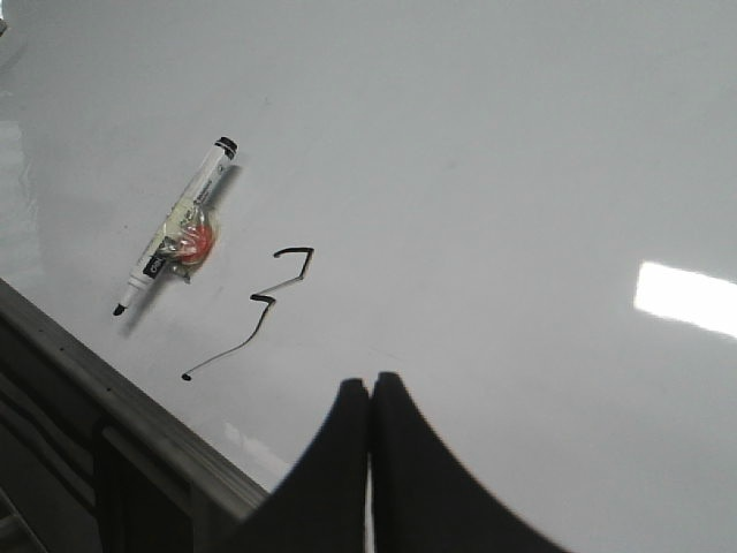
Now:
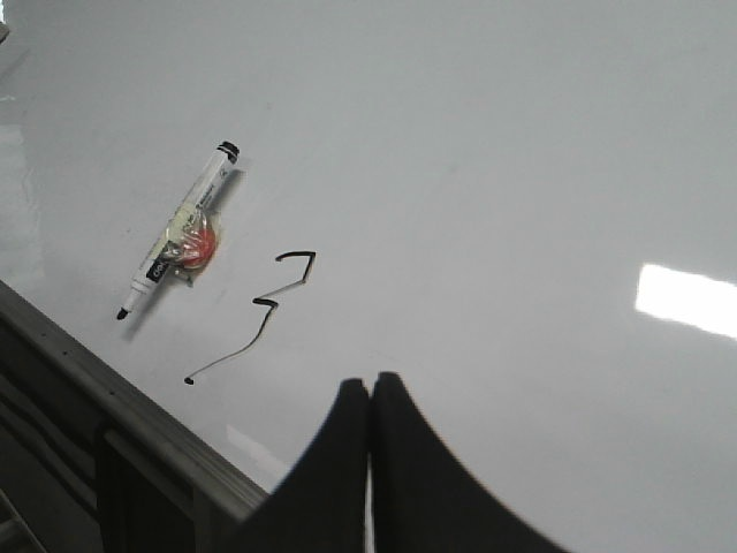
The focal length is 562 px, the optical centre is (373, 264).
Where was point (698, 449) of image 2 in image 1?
[696, 447]
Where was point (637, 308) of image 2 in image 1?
[636, 306]
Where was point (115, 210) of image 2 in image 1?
[113, 206]
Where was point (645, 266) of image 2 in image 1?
[644, 264]
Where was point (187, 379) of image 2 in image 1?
[184, 376]
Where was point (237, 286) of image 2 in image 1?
[235, 282]
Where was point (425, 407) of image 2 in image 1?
[422, 404]
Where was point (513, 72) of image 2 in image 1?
[512, 67]
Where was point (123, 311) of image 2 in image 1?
[120, 307]
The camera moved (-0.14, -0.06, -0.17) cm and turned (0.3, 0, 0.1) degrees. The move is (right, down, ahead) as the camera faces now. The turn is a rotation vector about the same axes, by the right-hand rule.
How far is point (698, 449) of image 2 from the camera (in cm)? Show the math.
In image 1: (696, 447)
Lens distortion: small
Without the rotation = (696, 447) rotated by (-0.3, 0, -0.1) degrees = (697, 450)
Disparity in x = 697 - 698 = -1 px, too small to triangulate
Estimated depth ~ 22.9 cm
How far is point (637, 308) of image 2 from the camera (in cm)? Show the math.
In image 1: (636, 306)
Lens distortion: small
Without the rotation = (636, 306) rotated by (-0.3, 0, -0.1) degrees = (636, 309)
Disparity in x = 636 - 637 = -1 px, too small to triangulate
Estimated depth ~ 26.2 cm
